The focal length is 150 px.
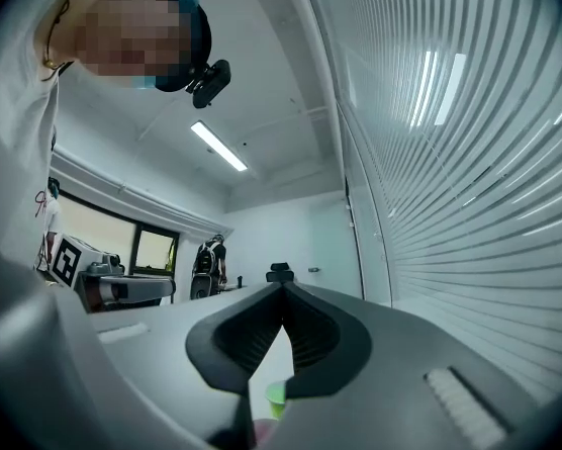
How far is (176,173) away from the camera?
2887 millimetres

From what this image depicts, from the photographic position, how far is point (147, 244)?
2612 mm

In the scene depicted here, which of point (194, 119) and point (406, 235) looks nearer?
point (406, 235)

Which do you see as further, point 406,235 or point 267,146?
point 267,146

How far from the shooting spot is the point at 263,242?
11.142 ft

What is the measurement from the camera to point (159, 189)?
2.55 metres

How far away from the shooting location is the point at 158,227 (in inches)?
111.03

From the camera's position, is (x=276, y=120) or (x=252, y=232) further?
(x=252, y=232)

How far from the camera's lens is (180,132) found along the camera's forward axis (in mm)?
2358

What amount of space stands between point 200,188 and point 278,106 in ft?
8.54

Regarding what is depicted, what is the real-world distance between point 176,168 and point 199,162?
56.6cm

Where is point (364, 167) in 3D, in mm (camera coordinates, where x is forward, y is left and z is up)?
(825, -509, 345)

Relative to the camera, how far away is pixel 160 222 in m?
2.66

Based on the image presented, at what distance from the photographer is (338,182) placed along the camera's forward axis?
9.880ft

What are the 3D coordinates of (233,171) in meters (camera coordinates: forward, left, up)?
(3.696, 1.209, 1.353)

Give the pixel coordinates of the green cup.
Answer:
[278, 398]

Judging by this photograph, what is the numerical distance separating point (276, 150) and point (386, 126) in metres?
3.01

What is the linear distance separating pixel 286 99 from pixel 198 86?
2.44 metres
